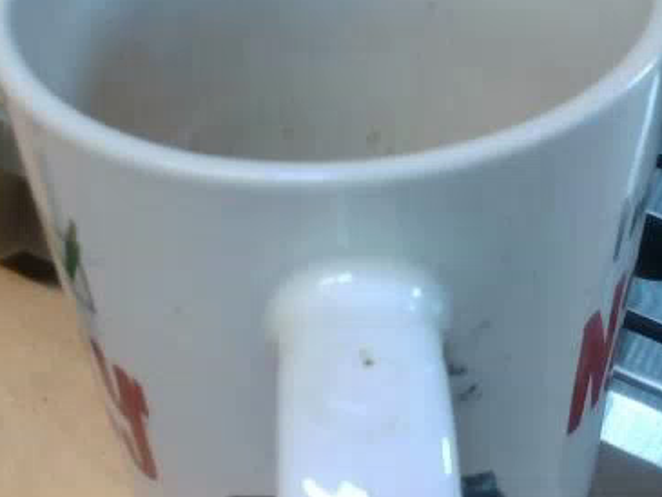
Need depth of point (x=398, y=363) from the camera. Give it in mm. Digits only.
102
So which is further, point (x=528, y=390) or point (x=597, y=465)?
point (x=597, y=465)
Checking: how far is point (x=285, y=419) from my camera right now, in mm? Digits only.
100
Taking 220 millimeters as the threshold, is point (x=214, y=468) beyond it from the camera? Yes or no?
No.
Less than 300 millimeters from the camera: is that where point (x=430, y=214) is? Yes or no?
Yes.
